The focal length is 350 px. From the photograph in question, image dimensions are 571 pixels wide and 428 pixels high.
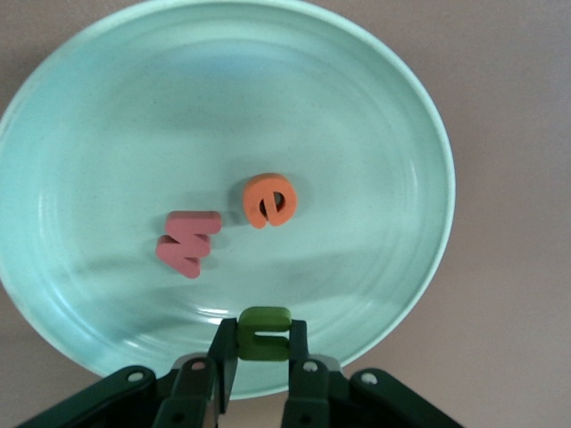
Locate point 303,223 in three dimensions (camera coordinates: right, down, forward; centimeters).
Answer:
(0.8, 0.4, 17.7)

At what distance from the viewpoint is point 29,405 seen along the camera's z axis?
205mm

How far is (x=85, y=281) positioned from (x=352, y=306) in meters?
0.140

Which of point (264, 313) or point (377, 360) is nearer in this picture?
point (264, 313)

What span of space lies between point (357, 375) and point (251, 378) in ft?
0.341

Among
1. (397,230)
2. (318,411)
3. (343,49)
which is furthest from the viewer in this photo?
(397,230)

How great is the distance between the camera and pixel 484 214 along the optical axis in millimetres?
201

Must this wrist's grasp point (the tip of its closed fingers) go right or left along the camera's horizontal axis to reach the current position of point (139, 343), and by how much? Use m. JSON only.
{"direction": "left", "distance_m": 0.068}

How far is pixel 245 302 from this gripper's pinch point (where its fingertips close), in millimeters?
33

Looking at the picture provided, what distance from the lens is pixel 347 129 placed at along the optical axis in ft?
0.518

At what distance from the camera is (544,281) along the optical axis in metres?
0.236

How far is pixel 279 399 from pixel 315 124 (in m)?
0.191

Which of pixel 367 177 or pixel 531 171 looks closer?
pixel 367 177

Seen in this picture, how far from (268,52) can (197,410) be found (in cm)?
12.5

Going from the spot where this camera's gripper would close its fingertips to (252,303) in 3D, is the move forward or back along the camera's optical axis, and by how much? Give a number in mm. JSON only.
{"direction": "forward", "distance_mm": 30}

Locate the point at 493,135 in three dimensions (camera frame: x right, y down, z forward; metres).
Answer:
(0.108, -0.042, 0.179)

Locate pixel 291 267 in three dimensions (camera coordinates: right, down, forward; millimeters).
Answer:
(2, 28, 187)

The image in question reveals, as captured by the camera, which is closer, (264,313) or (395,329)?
(264,313)

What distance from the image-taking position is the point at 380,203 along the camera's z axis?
177mm

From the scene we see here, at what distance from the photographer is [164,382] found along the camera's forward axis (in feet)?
0.381

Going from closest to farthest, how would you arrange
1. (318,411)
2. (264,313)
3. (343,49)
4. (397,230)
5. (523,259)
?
(318,411), (343,49), (264,313), (397,230), (523,259)

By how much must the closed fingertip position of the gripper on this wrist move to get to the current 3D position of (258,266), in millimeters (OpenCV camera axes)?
(-5, -33, 19)

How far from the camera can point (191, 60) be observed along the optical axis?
0.132 metres

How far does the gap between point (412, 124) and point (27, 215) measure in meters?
0.163

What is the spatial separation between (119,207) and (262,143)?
0.071 metres

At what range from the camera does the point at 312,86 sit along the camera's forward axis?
146mm

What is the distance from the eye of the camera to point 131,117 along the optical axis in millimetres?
139
